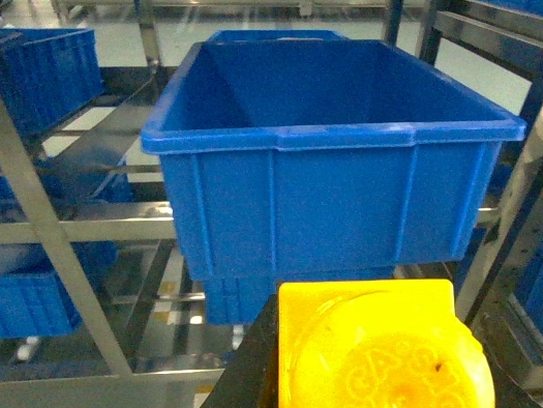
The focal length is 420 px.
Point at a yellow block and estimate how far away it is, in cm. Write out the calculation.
Location: (387, 378)
Edges: (279, 368), (488, 368)
Span in the image = 488 - 279 = 209 px
Physical span ≈ 3.3 cm
Depth = focal length × physical span / span in the image = 420 × 3.3 / 209 = 6.6 cm
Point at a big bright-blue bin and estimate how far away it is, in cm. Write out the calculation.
Location: (315, 155)
Edges: (161, 162), (499, 148)
Span in the image = √((499 - 161)² + (162 - 148)²) = 338 px
Physical span ≈ 32.5 cm
Depth = focal length × physical span / span in the image = 420 × 32.5 / 338 = 40.4 cm
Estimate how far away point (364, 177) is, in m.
0.41
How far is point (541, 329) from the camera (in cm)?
85.7
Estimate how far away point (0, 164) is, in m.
0.50
